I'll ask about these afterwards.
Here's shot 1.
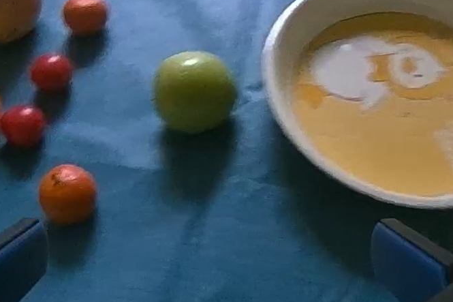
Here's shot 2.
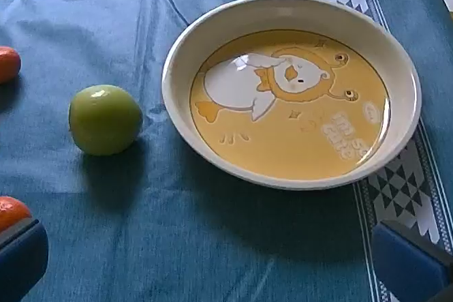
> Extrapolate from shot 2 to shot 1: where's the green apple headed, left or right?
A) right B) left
A)
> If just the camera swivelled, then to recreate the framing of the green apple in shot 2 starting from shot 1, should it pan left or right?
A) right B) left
A)
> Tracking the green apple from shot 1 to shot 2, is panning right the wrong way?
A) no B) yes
B)
